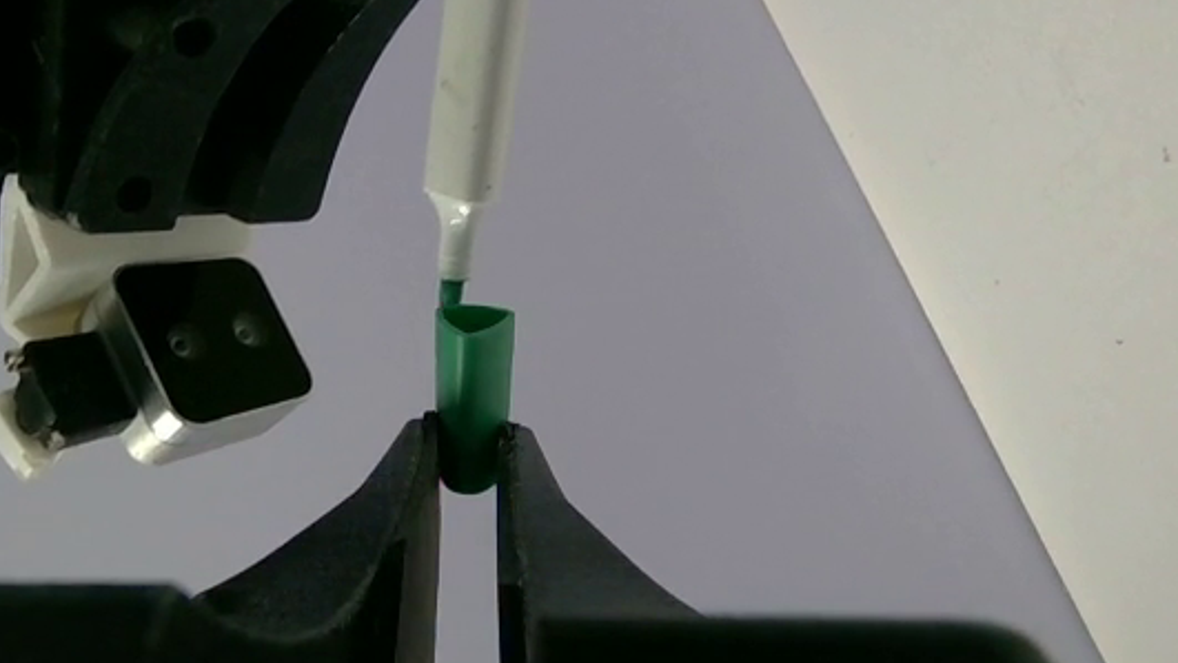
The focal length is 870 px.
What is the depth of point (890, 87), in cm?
53.6
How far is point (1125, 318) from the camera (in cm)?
39.3
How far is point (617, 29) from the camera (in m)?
0.75
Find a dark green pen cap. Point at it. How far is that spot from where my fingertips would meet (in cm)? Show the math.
Where the fingertips would meet: pixel (476, 446), depth ≈ 14.9 cm
Dark green pen cap: pixel (473, 335), depth ≈ 13.2 cm
Forward = object depth - fingertip depth = 13.2 - 14.9 = -1.7 cm
Right of the fingertips ≈ 0.0 cm
Down from the fingertips ≈ -1.9 cm
Straight-line distance = √(forward² + right² + down²) = √((-1.7)² + 0.0² + (-1.9)²) = 2.5 cm
